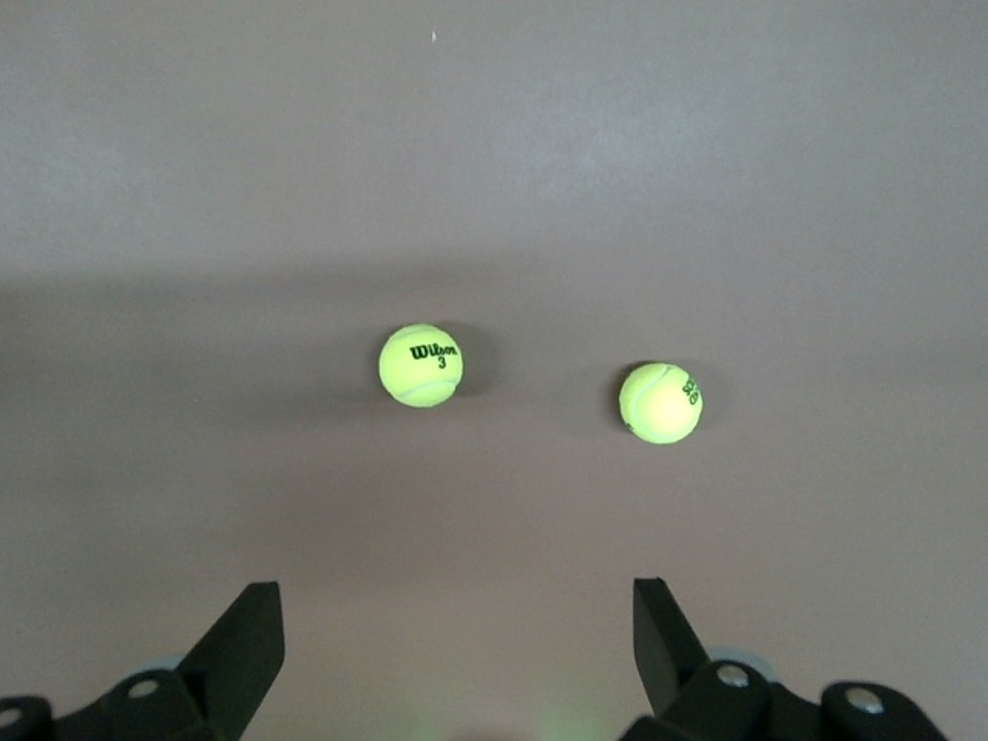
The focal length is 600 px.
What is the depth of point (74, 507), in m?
0.57
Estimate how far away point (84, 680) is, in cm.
63.0
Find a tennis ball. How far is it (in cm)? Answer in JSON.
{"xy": [420, 366], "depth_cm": 46.6}
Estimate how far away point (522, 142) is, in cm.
47.8
